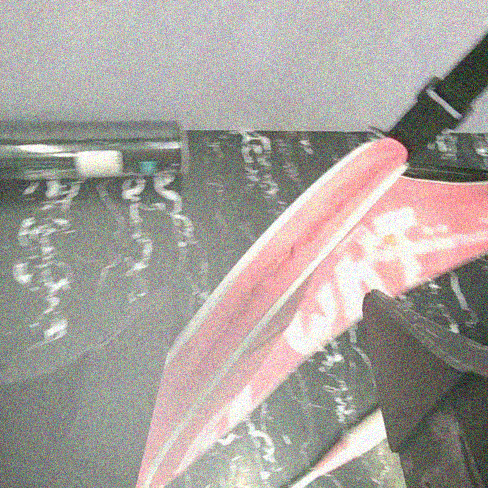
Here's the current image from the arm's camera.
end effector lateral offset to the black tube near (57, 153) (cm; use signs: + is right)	-23.1
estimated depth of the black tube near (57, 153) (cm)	42.3
